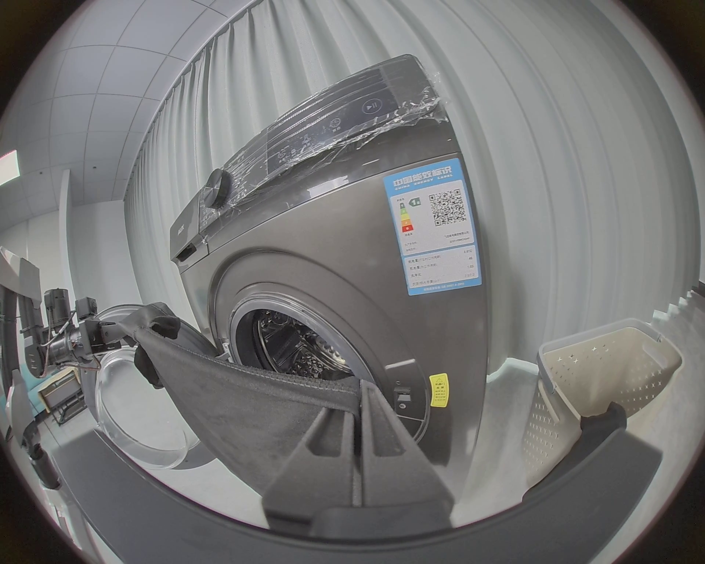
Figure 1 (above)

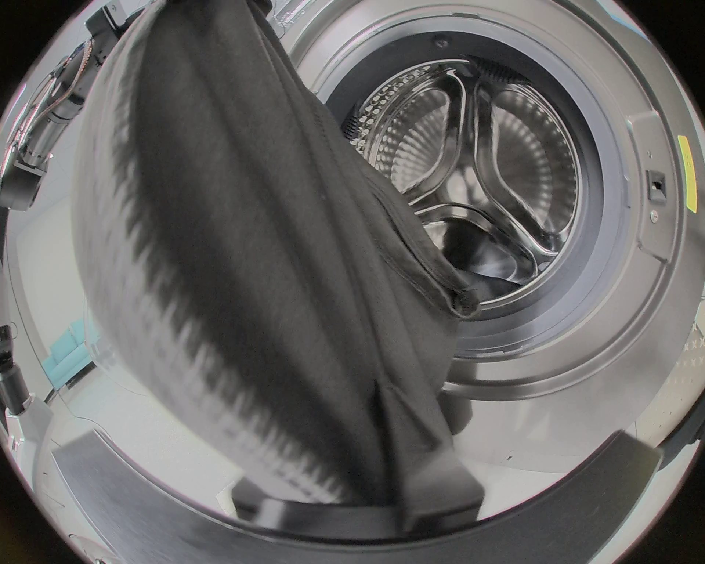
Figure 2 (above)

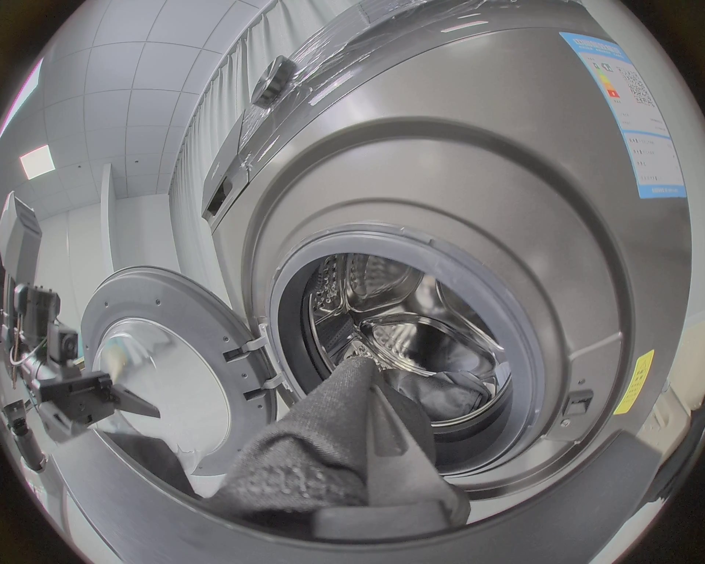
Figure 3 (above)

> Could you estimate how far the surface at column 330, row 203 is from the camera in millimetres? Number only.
161
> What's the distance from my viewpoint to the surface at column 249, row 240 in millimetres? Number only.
249
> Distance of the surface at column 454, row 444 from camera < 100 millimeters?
no
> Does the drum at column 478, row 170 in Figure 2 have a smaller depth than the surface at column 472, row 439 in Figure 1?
no
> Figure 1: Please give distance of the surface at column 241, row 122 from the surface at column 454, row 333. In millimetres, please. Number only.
1345
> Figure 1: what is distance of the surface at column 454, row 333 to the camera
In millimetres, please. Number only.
179
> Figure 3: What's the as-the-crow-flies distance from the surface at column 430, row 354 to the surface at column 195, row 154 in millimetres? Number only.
2846
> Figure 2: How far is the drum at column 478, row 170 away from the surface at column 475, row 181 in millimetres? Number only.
25
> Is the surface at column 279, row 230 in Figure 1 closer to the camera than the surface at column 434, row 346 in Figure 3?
yes
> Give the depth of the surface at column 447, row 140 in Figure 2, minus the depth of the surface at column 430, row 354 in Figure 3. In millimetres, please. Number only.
-174
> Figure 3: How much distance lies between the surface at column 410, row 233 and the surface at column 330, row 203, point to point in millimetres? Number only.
79
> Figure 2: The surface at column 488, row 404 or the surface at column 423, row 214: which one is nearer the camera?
surface at column 488, row 404
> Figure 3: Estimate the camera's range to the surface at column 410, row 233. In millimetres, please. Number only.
123
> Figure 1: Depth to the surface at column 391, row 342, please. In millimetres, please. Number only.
212
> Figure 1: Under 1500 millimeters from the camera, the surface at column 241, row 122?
yes
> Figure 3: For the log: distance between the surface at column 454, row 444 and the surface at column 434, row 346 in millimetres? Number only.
322
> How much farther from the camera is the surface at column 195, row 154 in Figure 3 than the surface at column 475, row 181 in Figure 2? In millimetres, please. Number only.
1219
